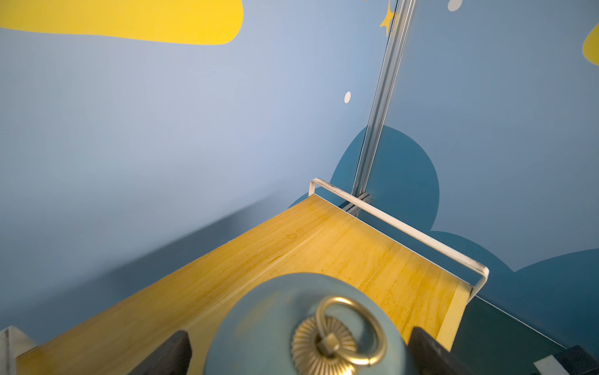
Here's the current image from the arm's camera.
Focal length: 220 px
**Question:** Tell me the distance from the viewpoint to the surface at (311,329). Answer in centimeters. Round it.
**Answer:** The surface at (311,329) sits about 7 cm away.

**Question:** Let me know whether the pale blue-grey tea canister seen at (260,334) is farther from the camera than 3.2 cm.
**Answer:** yep

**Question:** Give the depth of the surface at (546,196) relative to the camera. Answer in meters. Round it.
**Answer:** 0.50 m from the camera.

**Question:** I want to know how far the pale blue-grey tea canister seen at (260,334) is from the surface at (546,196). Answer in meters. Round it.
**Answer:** It's about 0.71 m.

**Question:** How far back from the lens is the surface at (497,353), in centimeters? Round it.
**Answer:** About 47 cm.

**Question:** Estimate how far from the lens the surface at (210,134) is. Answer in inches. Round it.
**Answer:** Somewhere near 13 in.

